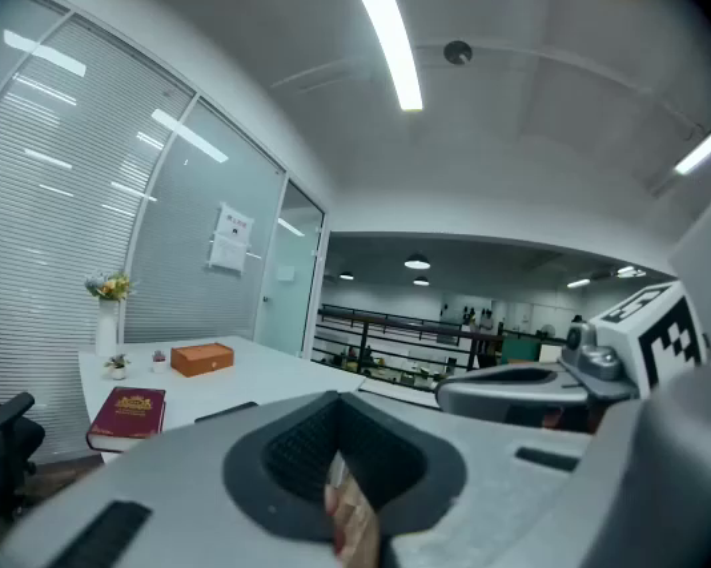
1. How far is the surface at 519,224 from where the picture was taken? Answer in a sentence.
From the lens, the surface at 519,224 is about 1.93 m away.
2. Could you check which is nearer to the camera, the surface at 284,240 or the surface at 177,146? Answer in a sentence.
Checking the surface at 284,240 against the surface at 177,146, the one with less depth is the surface at 177,146.
3. What's the range from the camera to the surface at 245,413? Answer in a sentence.
Relative to the camera, the surface at 245,413 sits at a depth of 0.06 m.
4. Depth to the surface at 276,116, please. Answer in a sentence.
The camera sees the surface at 276,116 at a depth of 1.58 m.
5. depth from camera for the surface at 290,346
Answer in a sentence.
Relative to the camera, the surface at 290,346 sits at a depth of 2.55 m.
6. Let me know the depth of the surface at 177,386. Answer in a sentence.
Along the camera's viewing axis, the surface at 177,386 is 0.48 m out.
